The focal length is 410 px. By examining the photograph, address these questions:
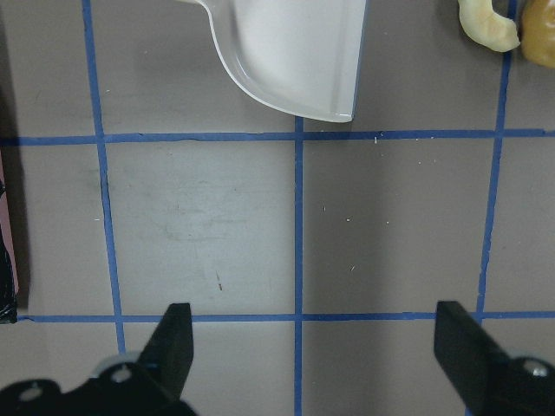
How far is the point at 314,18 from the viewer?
45.3 cm

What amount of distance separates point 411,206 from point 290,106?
0.194 m

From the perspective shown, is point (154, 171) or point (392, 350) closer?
point (154, 171)

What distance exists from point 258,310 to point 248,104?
10.41 inches

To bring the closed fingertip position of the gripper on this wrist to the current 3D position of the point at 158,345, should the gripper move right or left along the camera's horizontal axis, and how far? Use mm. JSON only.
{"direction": "left", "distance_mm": 46}

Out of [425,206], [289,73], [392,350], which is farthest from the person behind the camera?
[392,350]

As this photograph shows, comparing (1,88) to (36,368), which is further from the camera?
(36,368)

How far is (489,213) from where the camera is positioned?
50.7 cm

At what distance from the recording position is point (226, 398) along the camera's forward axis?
56.6cm

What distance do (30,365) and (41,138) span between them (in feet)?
1.028

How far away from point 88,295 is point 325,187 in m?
0.339

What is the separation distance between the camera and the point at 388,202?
504 millimetres

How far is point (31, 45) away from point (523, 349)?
0.727 meters

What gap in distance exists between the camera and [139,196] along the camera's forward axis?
1.646 feet

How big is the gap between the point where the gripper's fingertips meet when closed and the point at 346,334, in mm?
413

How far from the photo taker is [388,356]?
0.551 m

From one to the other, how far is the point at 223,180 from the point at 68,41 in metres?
0.235

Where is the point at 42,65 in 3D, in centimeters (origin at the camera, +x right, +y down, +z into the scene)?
(-28.0, -16.4, 46.7)

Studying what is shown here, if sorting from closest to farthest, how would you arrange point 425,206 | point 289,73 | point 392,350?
point 289,73 → point 425,206 → point 392,350

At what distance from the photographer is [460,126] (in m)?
0.484

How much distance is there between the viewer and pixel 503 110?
48.0cm

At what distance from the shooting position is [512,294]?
1.742 ft

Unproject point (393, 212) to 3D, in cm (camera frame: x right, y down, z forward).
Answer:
(13.6, 0.7, 50.6)

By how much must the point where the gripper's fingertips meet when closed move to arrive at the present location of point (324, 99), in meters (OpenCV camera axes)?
(0.035, -0.164, 0.314)

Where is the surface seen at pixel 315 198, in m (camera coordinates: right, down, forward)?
(0.038, -0.011, 0.502)

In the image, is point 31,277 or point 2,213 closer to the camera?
point 2,213

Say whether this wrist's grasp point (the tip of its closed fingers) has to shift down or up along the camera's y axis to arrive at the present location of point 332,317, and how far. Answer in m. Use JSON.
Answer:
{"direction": "down", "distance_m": 0.108}
